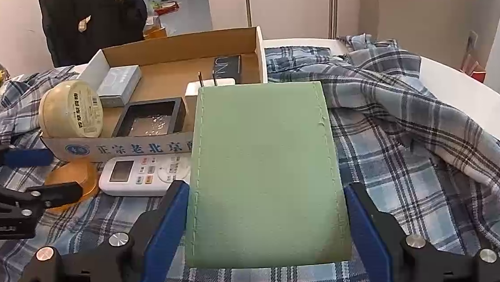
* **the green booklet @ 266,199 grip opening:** 6.8 cm
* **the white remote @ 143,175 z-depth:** 20.8 cm
